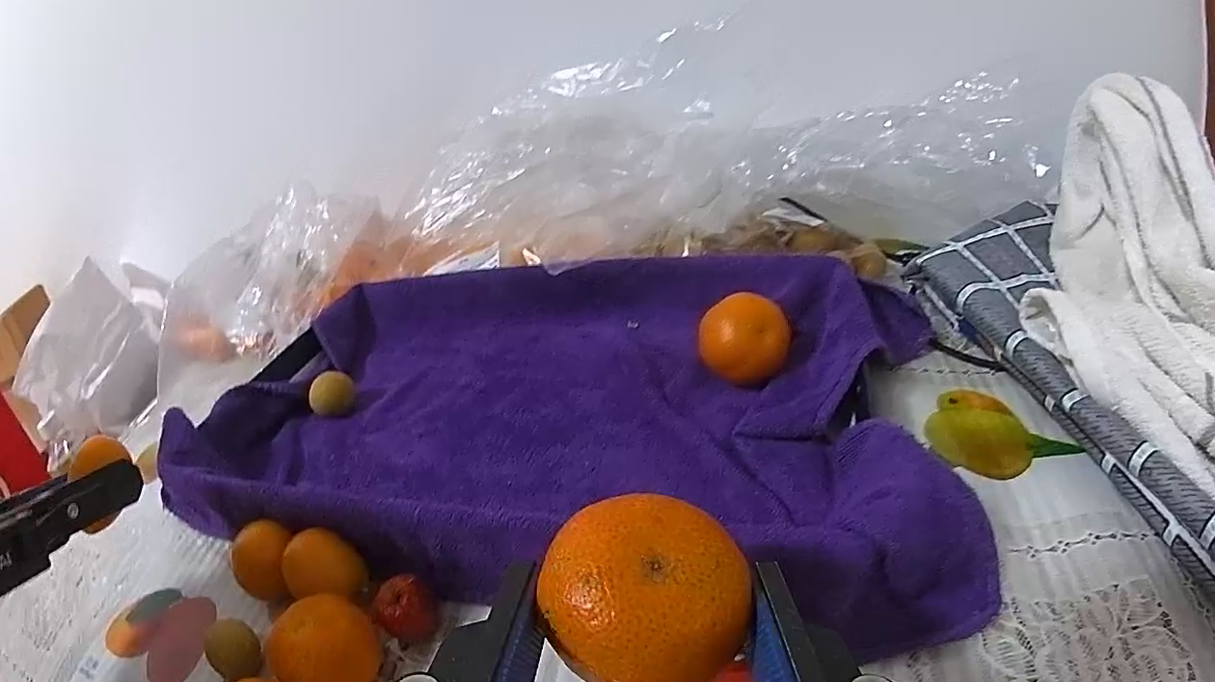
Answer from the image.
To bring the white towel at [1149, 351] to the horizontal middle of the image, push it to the left.
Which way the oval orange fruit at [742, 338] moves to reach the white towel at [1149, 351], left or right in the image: right.
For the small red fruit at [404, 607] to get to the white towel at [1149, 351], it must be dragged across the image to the right.
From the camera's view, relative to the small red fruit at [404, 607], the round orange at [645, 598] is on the right.
